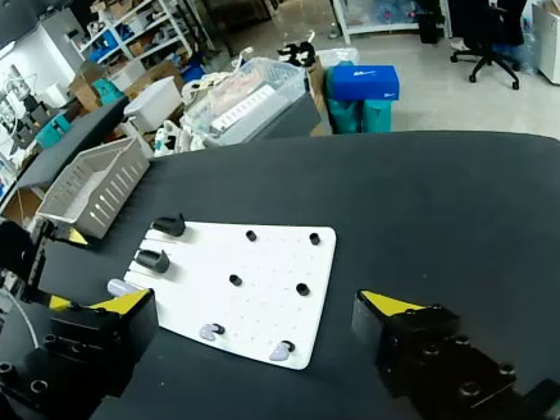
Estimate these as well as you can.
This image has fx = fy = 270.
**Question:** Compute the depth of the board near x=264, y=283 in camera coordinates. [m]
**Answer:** 0.29 meters, roughly.

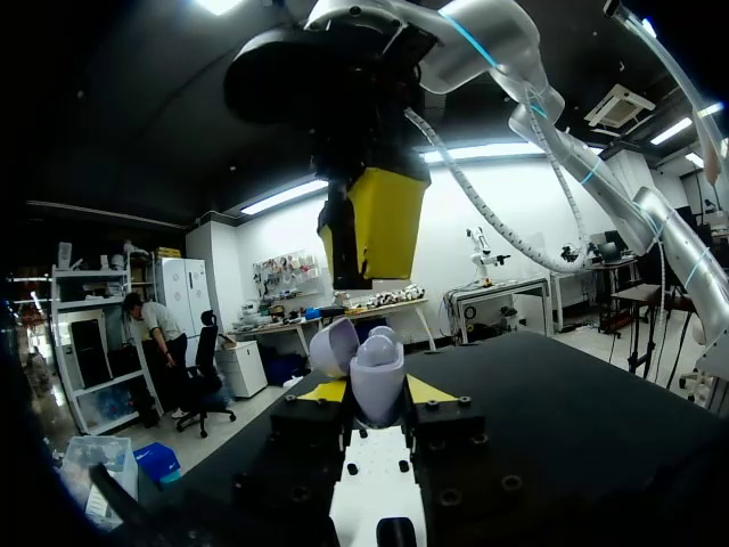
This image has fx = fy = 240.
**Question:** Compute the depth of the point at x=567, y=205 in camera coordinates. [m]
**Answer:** 2.66 meters, roughly.

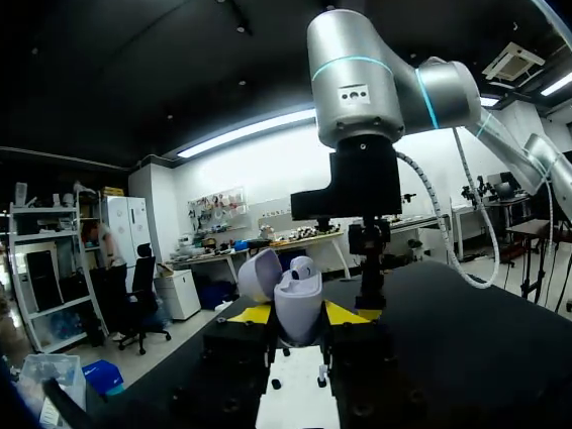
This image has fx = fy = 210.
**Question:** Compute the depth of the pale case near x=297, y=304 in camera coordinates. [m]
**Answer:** 0.09 meters, roughly.

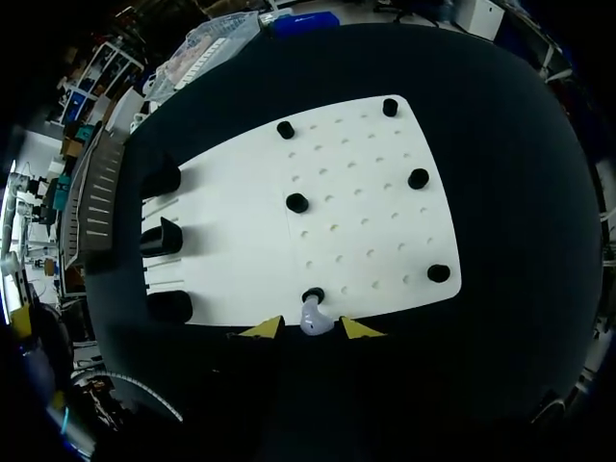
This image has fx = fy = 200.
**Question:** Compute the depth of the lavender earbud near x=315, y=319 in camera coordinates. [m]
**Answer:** 0.10 meters, roughly.

